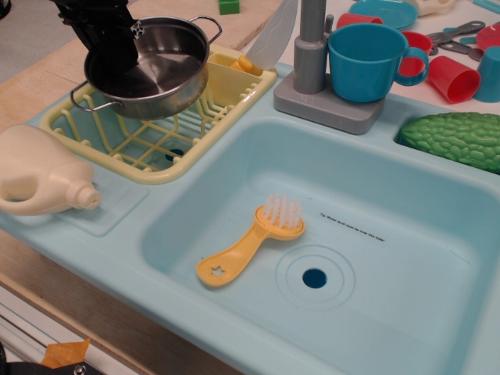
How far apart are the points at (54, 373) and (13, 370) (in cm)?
2.4
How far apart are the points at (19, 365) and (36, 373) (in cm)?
1.2
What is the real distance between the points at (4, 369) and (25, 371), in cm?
1.3
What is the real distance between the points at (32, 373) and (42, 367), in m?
0.006
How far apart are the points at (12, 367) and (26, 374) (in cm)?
1.1
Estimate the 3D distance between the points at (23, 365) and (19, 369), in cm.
0.3
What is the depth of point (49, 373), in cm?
26.2
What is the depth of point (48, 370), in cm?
26.3
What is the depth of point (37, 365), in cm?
26.5
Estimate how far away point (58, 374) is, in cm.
26.1
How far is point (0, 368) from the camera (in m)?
0.27
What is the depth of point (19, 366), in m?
0.27
